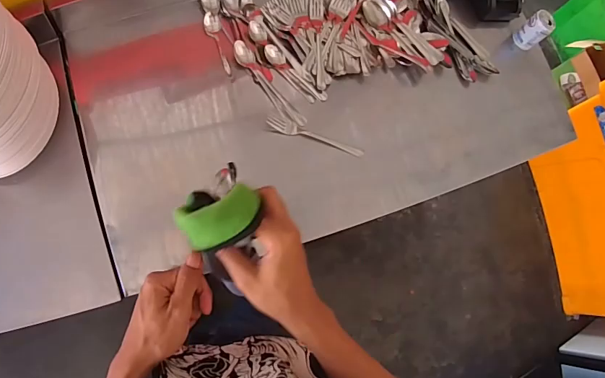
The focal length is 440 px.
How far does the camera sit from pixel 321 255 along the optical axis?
1.54 metres

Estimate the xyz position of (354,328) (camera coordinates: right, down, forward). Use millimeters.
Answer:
(191, 484, 1496)

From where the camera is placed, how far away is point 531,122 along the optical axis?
34.72 inches

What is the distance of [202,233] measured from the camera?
14.54 inches

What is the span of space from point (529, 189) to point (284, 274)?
1.75 metres

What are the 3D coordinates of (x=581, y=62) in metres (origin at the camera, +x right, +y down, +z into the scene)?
(1.273, -0.546, 1.632)

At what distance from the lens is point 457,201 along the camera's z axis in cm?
168.4

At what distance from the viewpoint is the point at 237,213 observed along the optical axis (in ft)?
1.21

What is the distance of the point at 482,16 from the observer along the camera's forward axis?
872 mm

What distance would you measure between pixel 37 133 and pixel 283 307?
44.5cm

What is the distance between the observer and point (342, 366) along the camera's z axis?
1.309 ft

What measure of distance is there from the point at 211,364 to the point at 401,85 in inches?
24.33

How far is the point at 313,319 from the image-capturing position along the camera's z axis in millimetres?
403

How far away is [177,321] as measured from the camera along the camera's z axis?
0.38 meters

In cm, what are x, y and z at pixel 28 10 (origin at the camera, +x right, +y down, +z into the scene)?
(-42.8, -29.4, 56.8)
